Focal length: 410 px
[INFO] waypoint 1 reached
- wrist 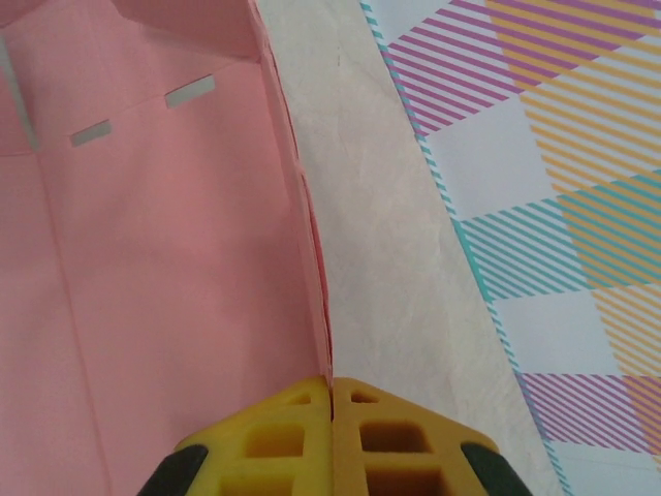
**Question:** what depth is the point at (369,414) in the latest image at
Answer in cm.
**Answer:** The point at (369,414) in the latest image sits about 7.3 cm away.

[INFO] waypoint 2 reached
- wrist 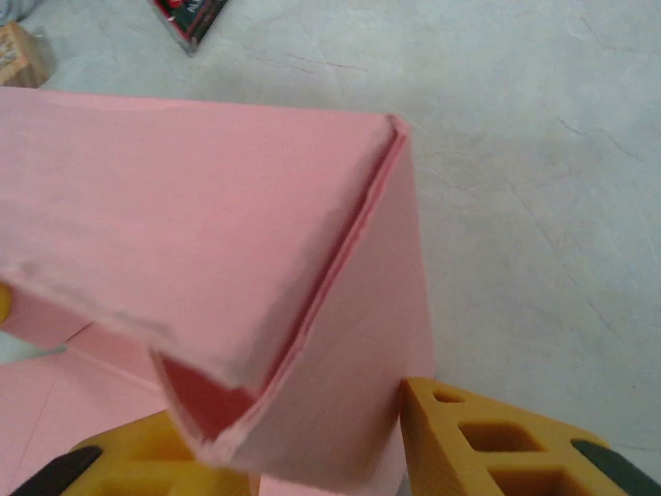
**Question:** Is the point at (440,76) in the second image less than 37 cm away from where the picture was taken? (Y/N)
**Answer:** Y

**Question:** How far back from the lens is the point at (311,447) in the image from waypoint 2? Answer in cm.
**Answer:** Approximately 6.3 cm.

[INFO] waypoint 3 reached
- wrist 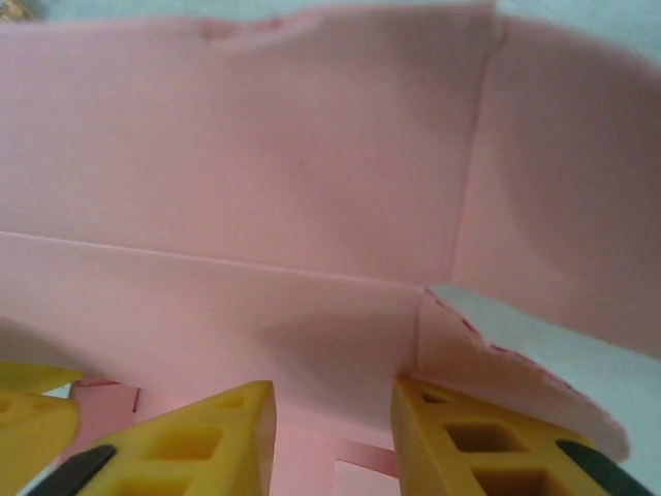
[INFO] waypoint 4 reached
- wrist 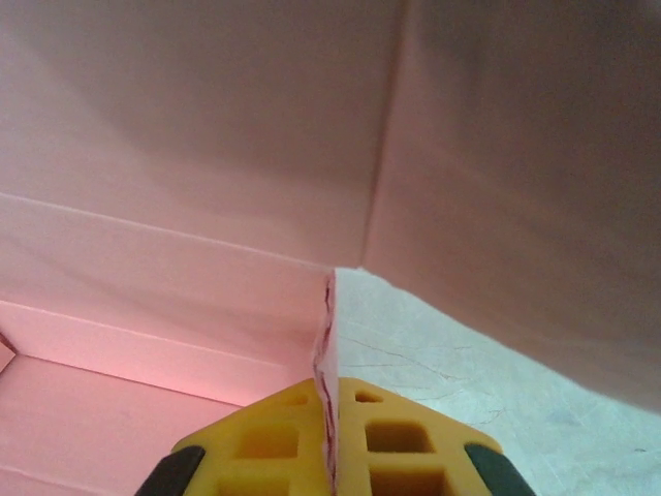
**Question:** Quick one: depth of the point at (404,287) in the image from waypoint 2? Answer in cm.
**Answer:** Depth: 7.9 cm.

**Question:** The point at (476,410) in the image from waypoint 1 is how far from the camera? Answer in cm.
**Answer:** Approximately 33.9 cm.

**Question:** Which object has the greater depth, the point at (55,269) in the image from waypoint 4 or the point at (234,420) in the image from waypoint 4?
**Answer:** The point at (55,269) in the image from waypoint 4, I'd say.

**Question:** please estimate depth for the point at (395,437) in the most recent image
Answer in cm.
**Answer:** It's about 7.2 cm away.

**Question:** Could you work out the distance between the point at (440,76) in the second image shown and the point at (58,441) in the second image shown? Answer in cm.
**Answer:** Around 22.3 cm.

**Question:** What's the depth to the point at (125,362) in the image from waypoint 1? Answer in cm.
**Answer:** Around 14.4 cm.

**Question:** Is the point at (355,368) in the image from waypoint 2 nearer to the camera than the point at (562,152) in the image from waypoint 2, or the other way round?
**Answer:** It looks like the point at (355,368) in the image from waypoint 2 is nearer.

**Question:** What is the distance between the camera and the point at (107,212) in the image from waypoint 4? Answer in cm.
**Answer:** It's about 7.9 cm away.

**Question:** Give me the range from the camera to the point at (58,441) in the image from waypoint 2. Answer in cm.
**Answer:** Around 16.6 cm.

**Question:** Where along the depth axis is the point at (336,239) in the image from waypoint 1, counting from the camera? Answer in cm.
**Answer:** I'd say 26.9 cm.

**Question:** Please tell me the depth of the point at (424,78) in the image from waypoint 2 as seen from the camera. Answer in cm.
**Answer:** It's about 17.8 cm away.

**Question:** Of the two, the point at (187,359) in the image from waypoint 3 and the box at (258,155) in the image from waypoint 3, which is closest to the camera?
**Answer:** The box at (258,155) in the image from waypoint 3 is closer to the camera.

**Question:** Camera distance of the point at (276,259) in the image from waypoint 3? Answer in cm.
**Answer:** It's 8.3 cm away.

